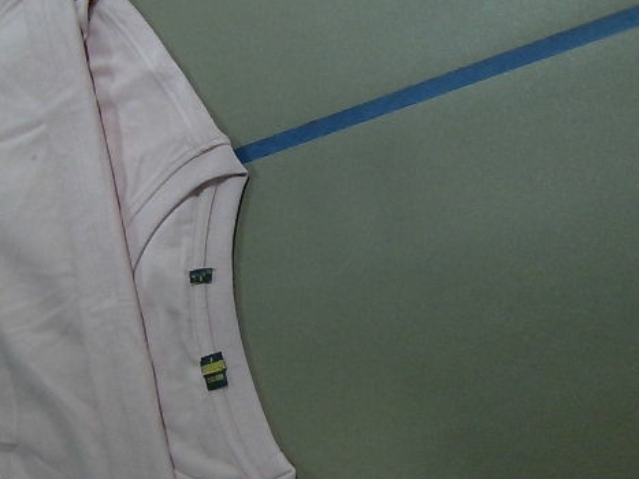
The surface at (456,319) is at a depth of 29 cm.
The surface at (151,468) is at a depth of 32 cm.
The surface at (163,214) is at a depth of 35 cm.
The surface at (188,181) is at a depth of 35 cm.
The surface at (305,6) is at a depth of 35 cm.
The surface at (356,112) is at a depth of 33 cm.
Measured from the camera, the surface at (437,459) is 28 cm away.
